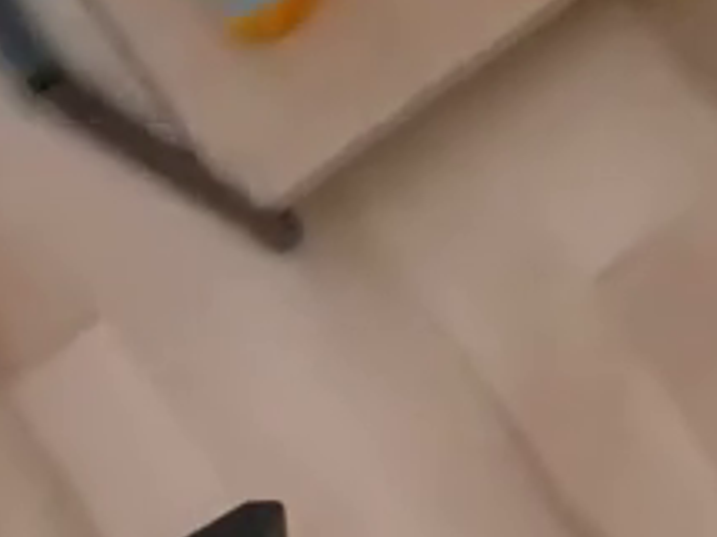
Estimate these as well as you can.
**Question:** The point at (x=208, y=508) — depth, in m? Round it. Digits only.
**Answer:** 0.37

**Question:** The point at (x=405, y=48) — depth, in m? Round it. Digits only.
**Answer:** 0.33

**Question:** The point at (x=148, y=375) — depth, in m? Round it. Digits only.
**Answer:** 0.38

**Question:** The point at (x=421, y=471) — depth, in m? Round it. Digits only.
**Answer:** 0.35

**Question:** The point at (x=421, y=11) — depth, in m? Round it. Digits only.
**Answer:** 0.33

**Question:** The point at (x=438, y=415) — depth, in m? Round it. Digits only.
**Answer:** 0.36

